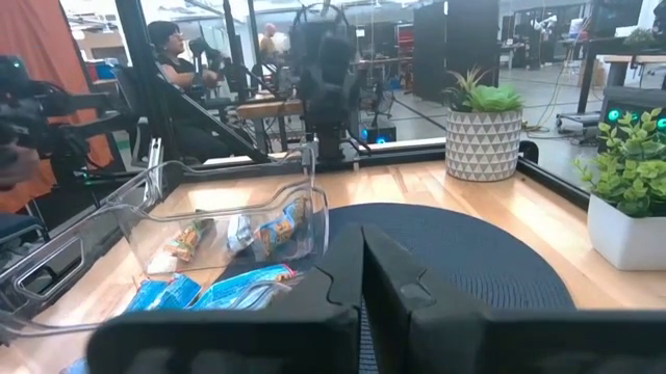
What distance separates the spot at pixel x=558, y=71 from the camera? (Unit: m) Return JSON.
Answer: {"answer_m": 4.466}
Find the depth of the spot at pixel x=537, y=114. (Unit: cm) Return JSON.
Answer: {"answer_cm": 474.0}
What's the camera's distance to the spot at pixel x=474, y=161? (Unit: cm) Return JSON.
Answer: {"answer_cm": 62.5}
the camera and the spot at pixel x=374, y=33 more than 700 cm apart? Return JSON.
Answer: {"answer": false}
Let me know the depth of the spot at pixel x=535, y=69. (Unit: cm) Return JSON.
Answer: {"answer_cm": 449.4}
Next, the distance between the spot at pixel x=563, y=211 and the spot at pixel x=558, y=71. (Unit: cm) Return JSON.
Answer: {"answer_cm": 504.1}
